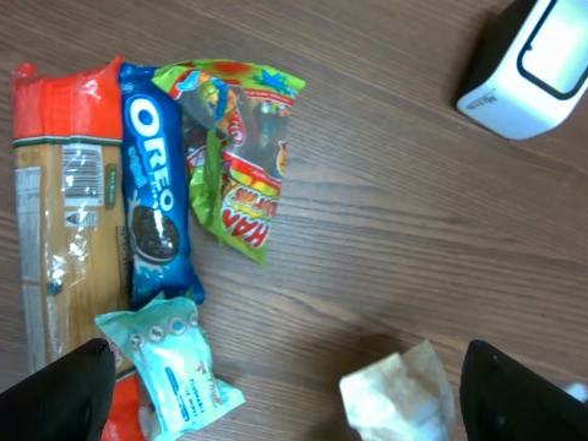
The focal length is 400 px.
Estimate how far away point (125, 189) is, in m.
0.31
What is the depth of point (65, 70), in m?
0.32
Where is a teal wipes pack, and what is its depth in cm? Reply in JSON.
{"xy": [157, 335], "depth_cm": 29.3}
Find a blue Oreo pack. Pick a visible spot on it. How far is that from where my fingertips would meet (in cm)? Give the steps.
Where the fingertips would meet: pixel (279, 362), depth ~ 9.5 cm
Blue Oreo pack: pixel (152, 153), depth ~ 30.3 cm
Ahead = object depth - fingertip depth = 30.3 - 9.5 = 20.8 cm
Right of the fingertips ~ -9.8 cm
Down from the fingertips ~ -8.5 cm
Straight-line distance = sqrt(ahead**2 + right**2 + down**2) = sqrt(20.8**2 + (-9.8)**2 + (-8.5)**2) = 24.5 cm
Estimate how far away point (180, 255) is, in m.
0.31
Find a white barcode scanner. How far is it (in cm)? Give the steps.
Location: (553, 37)
Edges: (493, 26), (586, 86)
Apparent size = sqrt((586 - 493)**2 + (86 - 26)**2) = 111 px
Real size ~ 10.3 cm
Distance from the camera = focal length * real size / apparent size = 400 * 10.3 / 111 = 37.1 cm
